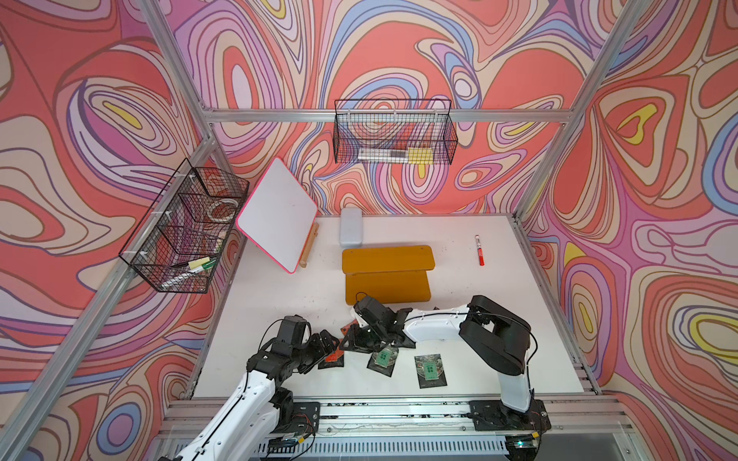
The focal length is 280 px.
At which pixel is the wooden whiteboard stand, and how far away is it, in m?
(314, 233), 1.090 m
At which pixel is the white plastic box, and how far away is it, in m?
(351, 218), 1.195 m
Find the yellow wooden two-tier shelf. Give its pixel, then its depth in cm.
(391, 274), 102.7 cm
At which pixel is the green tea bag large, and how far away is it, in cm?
(430, 372), 82.1 cm
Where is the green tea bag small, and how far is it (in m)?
(383, 362), 0.836 m
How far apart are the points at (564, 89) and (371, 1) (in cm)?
63.2
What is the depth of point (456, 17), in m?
0.74
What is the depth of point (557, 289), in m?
1.02
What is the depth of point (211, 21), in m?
0.73
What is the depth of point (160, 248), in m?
0.71
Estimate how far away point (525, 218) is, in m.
1.24
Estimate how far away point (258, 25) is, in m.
0.75
